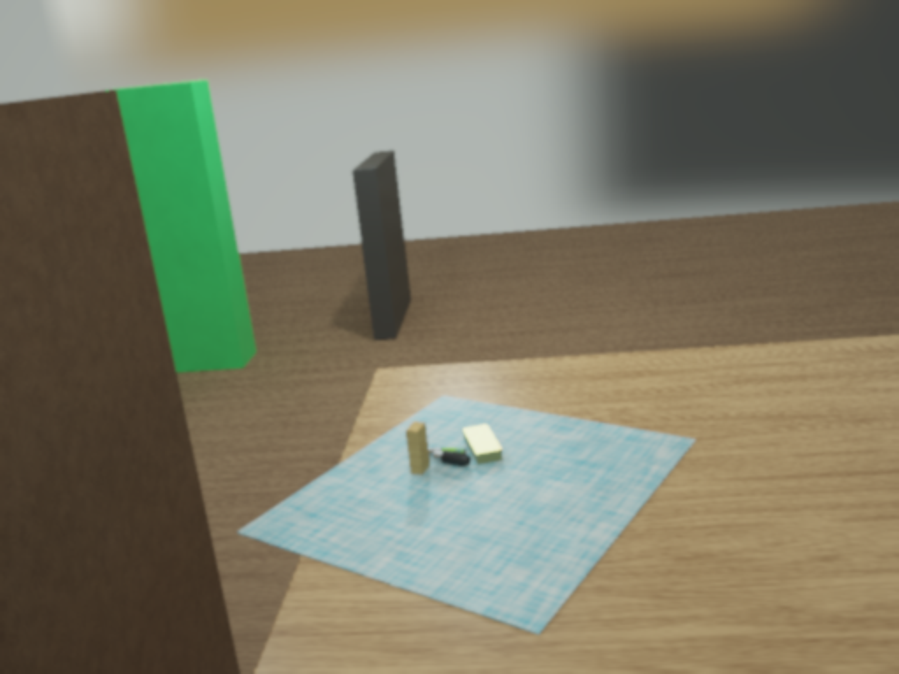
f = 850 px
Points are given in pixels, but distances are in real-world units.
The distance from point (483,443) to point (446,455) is 5.0 centimeters.
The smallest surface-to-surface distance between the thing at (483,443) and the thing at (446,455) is 0.6 centimeters.
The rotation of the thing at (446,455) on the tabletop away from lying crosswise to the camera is 29 deg.
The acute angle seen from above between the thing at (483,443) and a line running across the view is 78 deg.
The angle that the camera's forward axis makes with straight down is 71 deg.
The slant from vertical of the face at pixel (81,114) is 0 deg.
